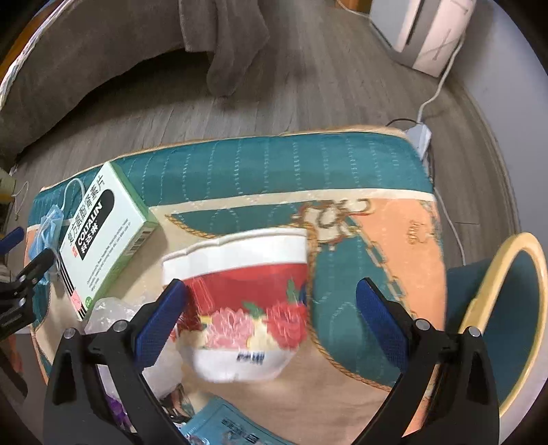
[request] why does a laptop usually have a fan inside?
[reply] It moves hot air out so the processor and other parts don't overheat.
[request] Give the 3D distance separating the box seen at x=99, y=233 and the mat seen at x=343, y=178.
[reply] approx 178 millimetres
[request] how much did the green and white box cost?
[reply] Can't tell from a photo.
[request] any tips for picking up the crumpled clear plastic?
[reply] Pinch it gently; it's flimsy and may slip.
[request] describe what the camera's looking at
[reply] A patterned teal and peach cloth or mat is laid out with a few items on it, including a green and white box, a red and white item with a floral print and some crumpled plastic. Black gripper fingers reach in from the bottom and left edges. Around it are a wood-look floor, some grey fabric, a white cable and part of a round container on the right.
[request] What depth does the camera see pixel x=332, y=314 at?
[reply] Around 118 millimetres.
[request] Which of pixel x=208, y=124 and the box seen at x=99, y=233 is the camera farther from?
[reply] It would be pixel x=208, y=124.
